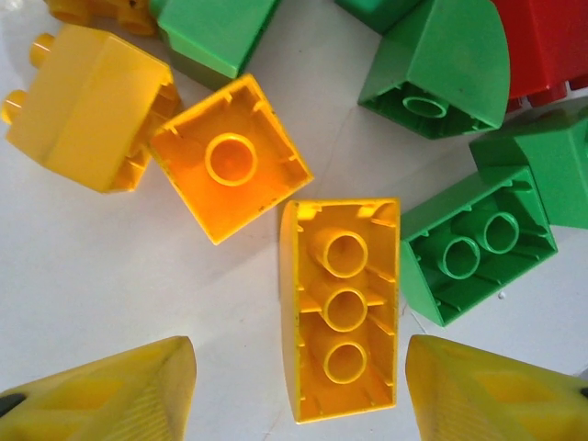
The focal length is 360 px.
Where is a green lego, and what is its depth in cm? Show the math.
Pixel: (479, 234)
Edges: (443, 192), (499, 289)
Span in pixels = sqrt((499 - 443)^2 + (289 - 192)^2) = 112 px
Actual span ≈ 3.6 cm
Depth = focal length * actual span / span in pixels = 360 * 3.6 / 112 = 11.6 cm
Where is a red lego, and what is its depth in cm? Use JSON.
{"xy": [546, 29], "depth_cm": 9.8}
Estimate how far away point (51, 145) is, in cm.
7.4
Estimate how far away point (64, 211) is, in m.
0.103
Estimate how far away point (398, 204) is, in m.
0.101
